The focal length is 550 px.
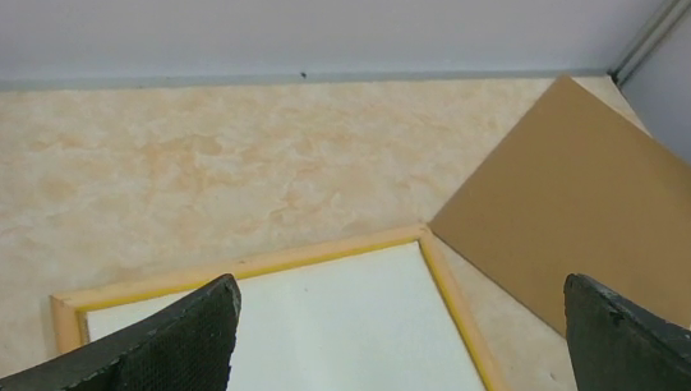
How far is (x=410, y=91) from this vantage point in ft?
2.31

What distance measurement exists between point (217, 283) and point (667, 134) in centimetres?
89.2

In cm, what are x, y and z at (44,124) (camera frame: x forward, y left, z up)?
(54.3, 27.7, 6.5)

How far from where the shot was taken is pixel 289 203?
557mm

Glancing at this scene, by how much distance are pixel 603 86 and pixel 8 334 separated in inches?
32.39

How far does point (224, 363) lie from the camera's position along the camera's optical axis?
13.8 cm

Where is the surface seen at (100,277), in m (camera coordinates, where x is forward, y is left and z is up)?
(0.468, 0.198, -0.068)

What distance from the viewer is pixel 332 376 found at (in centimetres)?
45.9

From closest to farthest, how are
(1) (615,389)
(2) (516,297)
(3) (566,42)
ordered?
1. (1) (615,389)
2. (2) (516,297)
3. (3) (566,42)

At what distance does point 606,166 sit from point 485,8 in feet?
0.87

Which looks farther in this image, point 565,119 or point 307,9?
point 565,119

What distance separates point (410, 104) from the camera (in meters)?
0.69

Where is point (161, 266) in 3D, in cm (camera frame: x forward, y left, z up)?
(48.7, 15.5, -6.1)

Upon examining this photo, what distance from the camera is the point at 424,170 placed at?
630 mm

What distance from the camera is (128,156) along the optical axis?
0.54 meters

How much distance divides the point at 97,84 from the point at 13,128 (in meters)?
0.09

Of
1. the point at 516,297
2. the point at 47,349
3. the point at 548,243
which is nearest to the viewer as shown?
the point at 47,349

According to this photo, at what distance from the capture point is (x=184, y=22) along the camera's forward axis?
0.58 metres

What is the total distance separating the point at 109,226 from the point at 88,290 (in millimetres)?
67

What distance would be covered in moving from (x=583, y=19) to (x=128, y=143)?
624 millimetres

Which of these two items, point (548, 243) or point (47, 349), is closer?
point (47, 349)

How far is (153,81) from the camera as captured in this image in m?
0.61
